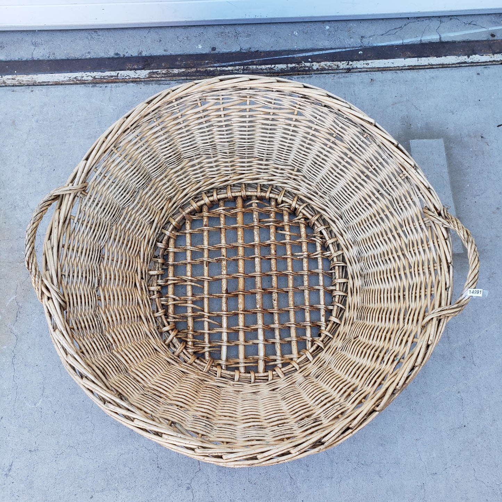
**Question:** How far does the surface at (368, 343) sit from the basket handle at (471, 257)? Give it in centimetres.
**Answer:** 22.4 cm

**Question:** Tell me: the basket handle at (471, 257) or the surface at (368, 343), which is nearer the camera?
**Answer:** the basket handle at (471, 257)

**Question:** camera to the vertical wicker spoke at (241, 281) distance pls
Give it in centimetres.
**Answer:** 100.5 cm

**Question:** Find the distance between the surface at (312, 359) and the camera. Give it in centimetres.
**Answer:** 98.1 cm

